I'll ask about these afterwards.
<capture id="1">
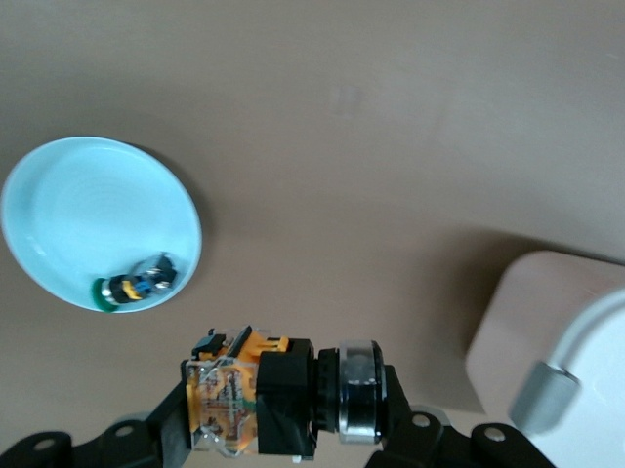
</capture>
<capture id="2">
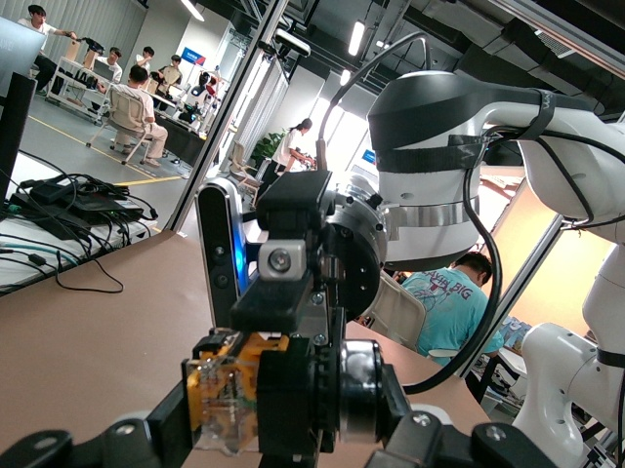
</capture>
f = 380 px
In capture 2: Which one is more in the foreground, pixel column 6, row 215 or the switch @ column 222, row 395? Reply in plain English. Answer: Comparing how far pixel column 6, row 215 and the switch @ column 222, row 395 are from the camera, the nearer is the switch @ column 222, row 395.
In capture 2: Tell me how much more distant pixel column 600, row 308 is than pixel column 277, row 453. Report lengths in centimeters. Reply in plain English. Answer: Along the depth axis, pixel column 600, row 308 lies beyond pixel column 277, row 453 by 52.6 centimetres.
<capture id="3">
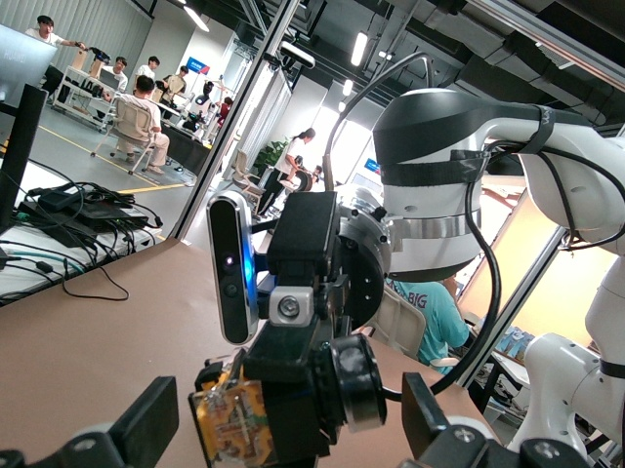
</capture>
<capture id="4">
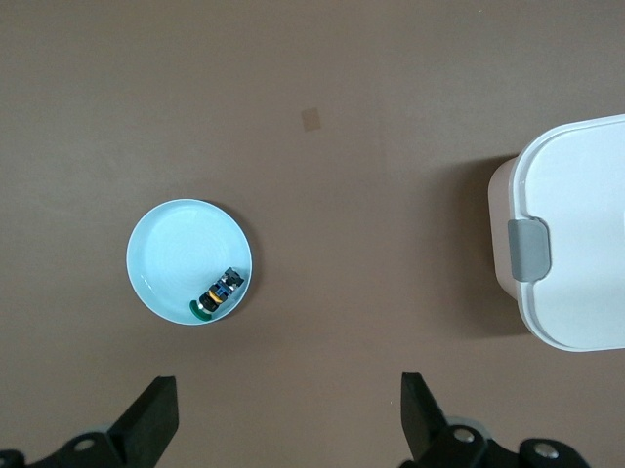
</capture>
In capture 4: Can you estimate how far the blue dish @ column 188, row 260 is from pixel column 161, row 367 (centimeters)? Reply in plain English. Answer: The straight-line distance between pixel column 161, row 367 and the blue dish @ column 188, row 260 is 17.8 centimetres.
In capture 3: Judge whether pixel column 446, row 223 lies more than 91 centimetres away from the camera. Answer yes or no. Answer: No.
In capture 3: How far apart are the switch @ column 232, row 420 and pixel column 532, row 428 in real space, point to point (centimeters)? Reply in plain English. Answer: The straight-line distance between the switch @ column 232, row 420 and pixel column 532, row 428 is 88.3 centimetres.
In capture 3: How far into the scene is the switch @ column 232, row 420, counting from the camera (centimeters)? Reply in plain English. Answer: The switch @ column 232, row 420 appears at a camera distance of 18.1 centimetres.
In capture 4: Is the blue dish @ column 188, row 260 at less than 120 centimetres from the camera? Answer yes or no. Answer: Yes.
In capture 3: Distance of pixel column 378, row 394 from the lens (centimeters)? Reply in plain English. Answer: Looking through the camera, pixel column 378, row 394 is about 18.6 centimetres away.
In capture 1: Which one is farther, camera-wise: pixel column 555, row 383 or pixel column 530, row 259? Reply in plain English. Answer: Comparing how far pixel column 555, row 383 and pixel column 530, row 259 are from the camera, the farther is pixel column 530, row 259.
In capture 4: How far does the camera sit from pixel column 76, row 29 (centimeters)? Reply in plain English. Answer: The distance from the camera to pixel column 76, row 29 comes out to 53.0 centimetres.
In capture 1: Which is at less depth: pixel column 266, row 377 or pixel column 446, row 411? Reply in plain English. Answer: Pixel column 266, row 377 and pixel column 446, row 411 differ in depth, and the closer of them is pixel column 266, row 377.
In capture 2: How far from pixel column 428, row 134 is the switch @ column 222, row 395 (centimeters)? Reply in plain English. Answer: The actual distance between the switch @ column 222, row 395 and pixel column 428, row 134 is close to 28.1 centimetres.
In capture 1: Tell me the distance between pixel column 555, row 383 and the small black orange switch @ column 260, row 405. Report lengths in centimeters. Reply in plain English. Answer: Pixel column 555, row 383 and the small black orange switch @ column 260, row 405 sit about 28.1 centimetres from each other.
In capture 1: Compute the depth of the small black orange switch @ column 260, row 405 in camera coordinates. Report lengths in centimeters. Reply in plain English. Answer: In camera coordinates, the small black orange switch @ column 260, row 405 has a depth of 13.0 centimetres.
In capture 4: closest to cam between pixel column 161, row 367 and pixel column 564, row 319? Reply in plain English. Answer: Comparing pixel column 161, row 367 and pixel column 564, row 319, the smaller distance from the camera belongs to pixel column 564, row 319.
